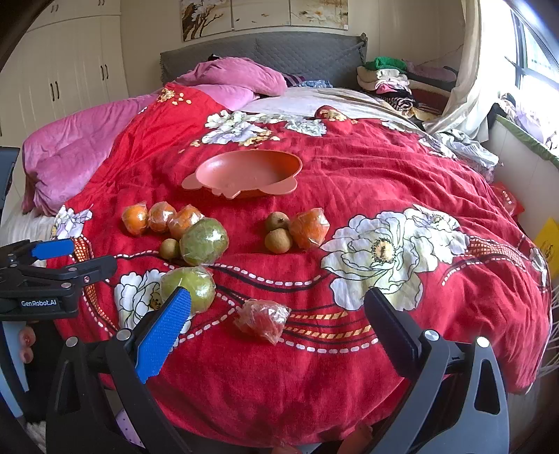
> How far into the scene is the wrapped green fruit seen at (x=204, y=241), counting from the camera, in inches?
~7.8 in
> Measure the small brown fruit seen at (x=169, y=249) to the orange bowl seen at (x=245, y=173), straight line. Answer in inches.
~6.8 in
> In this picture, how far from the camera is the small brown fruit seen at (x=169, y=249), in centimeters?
~20.6 cm
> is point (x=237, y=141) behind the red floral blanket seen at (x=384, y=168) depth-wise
Yes
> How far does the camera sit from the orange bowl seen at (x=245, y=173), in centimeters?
~32.4 cm
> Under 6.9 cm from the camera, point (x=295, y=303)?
No
